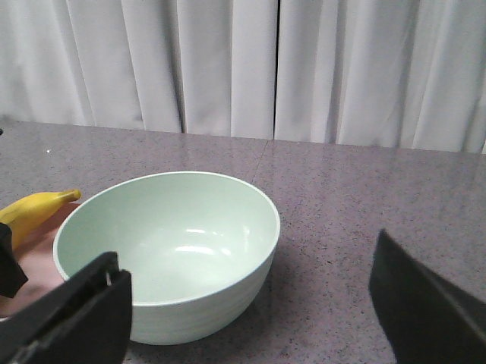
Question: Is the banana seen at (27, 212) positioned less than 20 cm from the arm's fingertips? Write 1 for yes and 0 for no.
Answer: 0

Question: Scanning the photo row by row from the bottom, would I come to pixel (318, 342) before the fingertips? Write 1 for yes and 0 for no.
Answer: 1

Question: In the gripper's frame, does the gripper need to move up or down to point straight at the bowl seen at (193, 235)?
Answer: down

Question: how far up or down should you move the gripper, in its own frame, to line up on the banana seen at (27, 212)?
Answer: down by 12.5 cm

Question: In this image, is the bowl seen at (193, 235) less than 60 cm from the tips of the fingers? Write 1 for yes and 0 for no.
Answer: 1

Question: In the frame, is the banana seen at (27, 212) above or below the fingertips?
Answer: above

